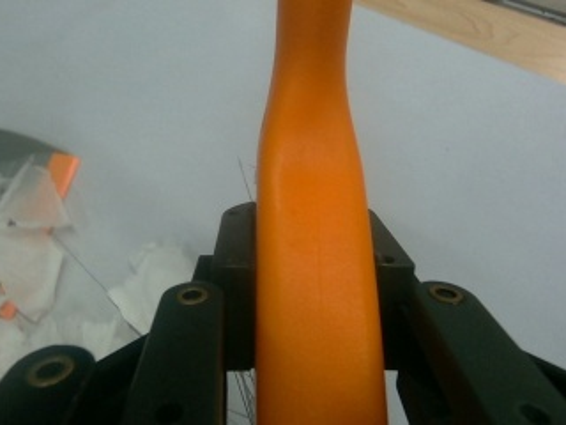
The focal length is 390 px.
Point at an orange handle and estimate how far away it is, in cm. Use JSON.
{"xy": [321, 367], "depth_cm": 6.7}
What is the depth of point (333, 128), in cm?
8.9
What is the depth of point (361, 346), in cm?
6.8
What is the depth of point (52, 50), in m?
0.323
